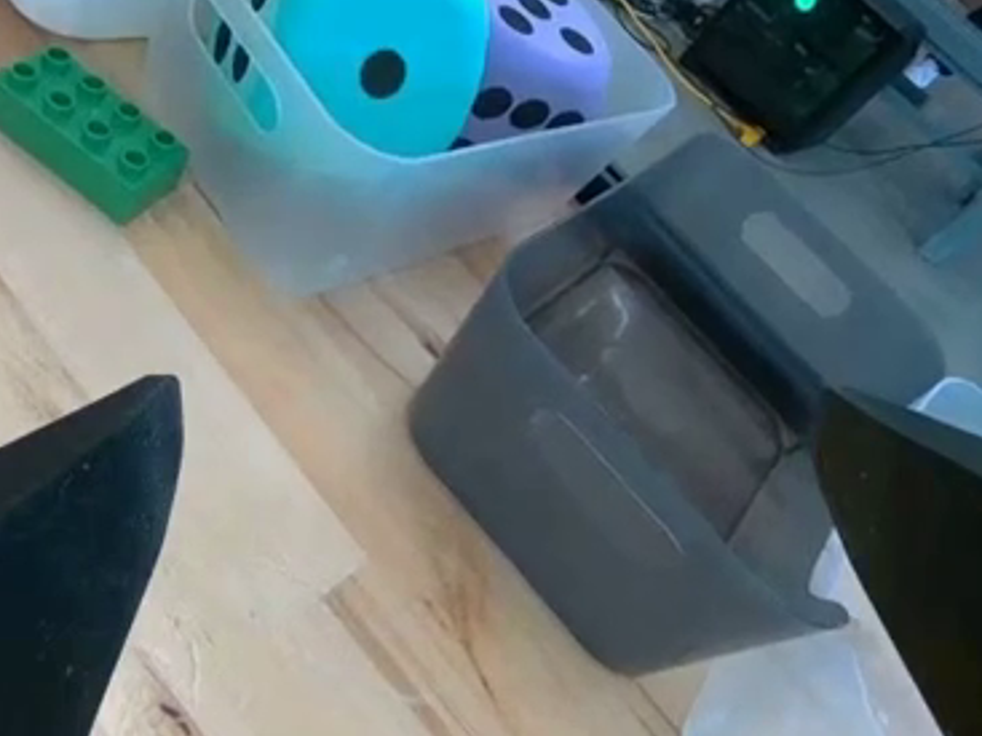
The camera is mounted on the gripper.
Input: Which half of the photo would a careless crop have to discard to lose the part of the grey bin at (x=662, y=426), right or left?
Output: right
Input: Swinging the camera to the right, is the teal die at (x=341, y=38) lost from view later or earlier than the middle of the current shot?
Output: earlier
